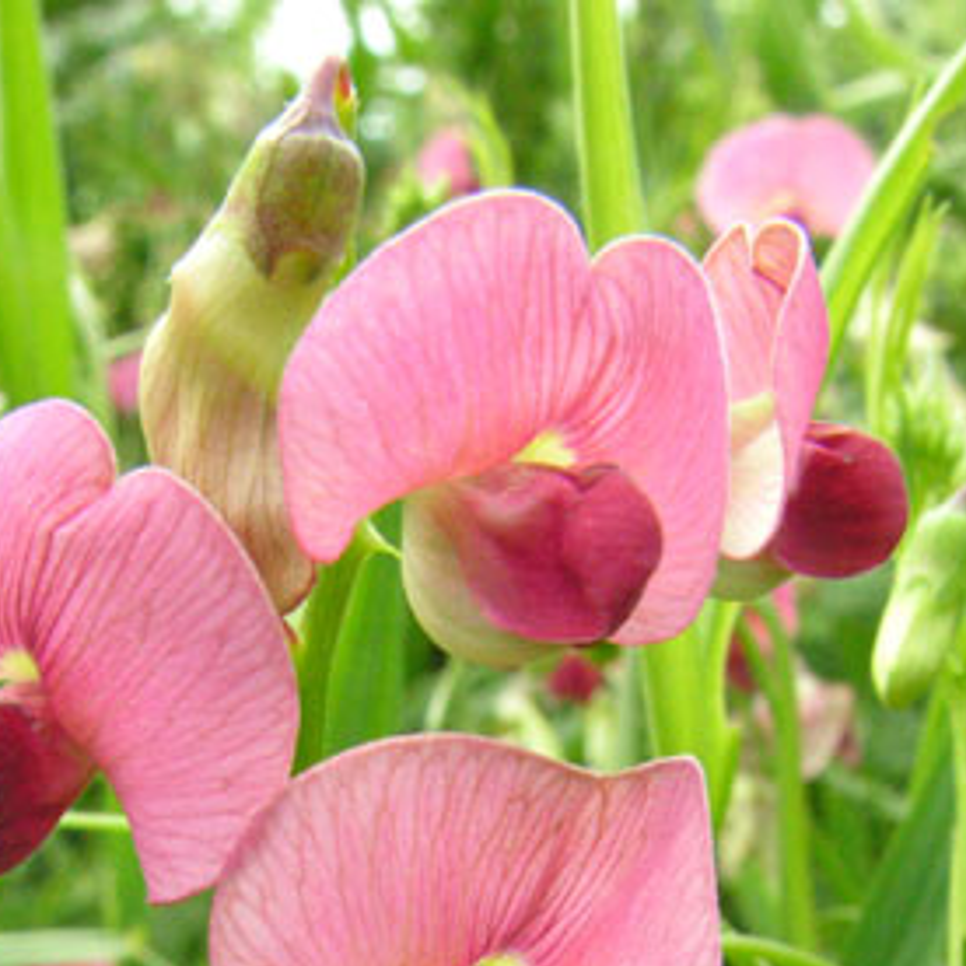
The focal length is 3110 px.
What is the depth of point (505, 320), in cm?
11.7
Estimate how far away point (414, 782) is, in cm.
11.7
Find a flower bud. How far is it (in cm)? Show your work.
Position in the image: (253, 320)
Opposite edges: (274, 600), (330, 61)
Size in the image = sqrt((330 - 274)**2 + (600 - 61)**2) = 542 px
Real size ~ 2.1 cm
Depth = focal length * real size / size in the image = 3110 * 2.1 / 542 = 12.0 cm
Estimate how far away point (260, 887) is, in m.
0.117
